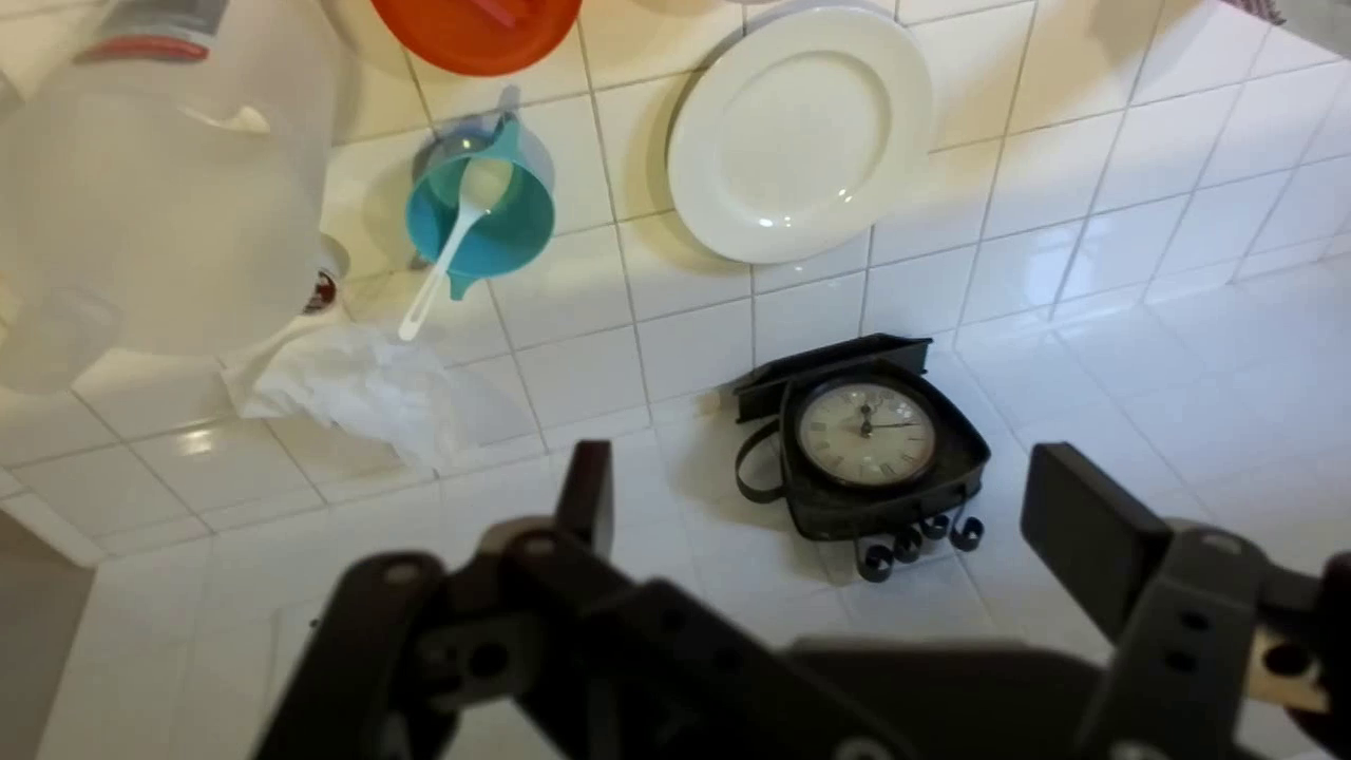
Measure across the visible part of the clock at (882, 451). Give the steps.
Real size ~ 21.0 cm
Edge pixels: (747, 497), (970, 423)
Apparent size = sqrt((970 - 747)**2 + (497 - 423)**2) = 235 px
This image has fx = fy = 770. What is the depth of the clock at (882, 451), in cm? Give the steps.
Depth = focal length * real size / apparent size = 770 * 21.0 / 235 = 68.8 cm
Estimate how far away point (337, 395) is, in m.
0.616
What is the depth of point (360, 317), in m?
0.611
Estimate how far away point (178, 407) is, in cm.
63.3
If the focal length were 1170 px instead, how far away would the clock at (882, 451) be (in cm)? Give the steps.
Depth = focal length * real size / apparent size = 1170 * 21.0 / 235 = 104.6 cm
